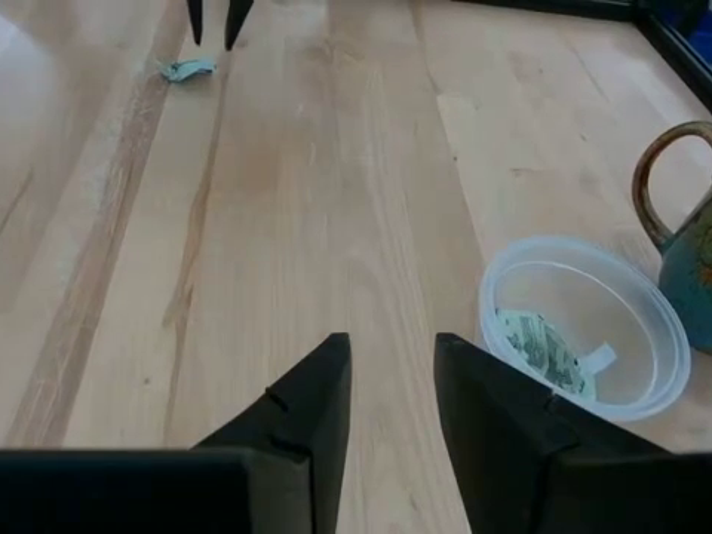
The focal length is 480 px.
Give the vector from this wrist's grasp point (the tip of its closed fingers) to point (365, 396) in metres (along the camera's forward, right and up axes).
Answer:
(0.140, -0.003, -0.049)

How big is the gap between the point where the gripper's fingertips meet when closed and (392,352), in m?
0.163

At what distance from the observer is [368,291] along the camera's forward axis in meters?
0.292

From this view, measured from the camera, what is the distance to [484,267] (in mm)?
318

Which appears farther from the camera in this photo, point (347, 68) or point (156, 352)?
point (347, 68)

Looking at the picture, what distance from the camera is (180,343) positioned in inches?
9.98

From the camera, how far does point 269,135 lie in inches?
14.76

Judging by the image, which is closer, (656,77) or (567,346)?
(567,346)

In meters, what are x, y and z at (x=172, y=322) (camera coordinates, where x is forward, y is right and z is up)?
(0.261, -0.101, -0.031)

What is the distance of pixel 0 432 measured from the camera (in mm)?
213

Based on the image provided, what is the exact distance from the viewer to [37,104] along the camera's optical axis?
364 millimetres

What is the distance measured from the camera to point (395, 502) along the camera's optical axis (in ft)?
0.721

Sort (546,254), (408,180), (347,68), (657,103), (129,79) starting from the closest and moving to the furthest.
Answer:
(546,254) → (408,180) → (129,79) → (347,68) → (657,103)

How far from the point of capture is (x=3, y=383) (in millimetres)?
227

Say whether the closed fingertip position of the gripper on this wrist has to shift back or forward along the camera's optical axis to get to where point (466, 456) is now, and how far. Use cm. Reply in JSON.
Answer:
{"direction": "back", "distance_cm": 2.5}

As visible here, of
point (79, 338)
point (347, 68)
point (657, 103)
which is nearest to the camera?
point (79, 338)

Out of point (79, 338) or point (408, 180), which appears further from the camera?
point (408, 180)

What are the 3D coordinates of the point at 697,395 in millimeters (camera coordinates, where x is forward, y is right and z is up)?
(280, 200, -75)

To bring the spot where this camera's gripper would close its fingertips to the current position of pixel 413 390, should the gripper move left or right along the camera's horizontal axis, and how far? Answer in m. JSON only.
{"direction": "right", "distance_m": 0.022}

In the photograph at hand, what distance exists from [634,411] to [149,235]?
0.919 feet

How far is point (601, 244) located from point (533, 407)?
0.320 meters

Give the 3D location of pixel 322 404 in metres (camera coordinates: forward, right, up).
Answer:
(0.070, -0.005, -0.020)

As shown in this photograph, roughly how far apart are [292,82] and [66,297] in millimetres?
269

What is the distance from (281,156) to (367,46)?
0.663 feet

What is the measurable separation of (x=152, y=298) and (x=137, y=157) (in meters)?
0.127

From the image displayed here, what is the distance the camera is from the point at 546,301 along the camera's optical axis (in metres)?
0.284

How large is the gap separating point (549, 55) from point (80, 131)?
1.568 ft
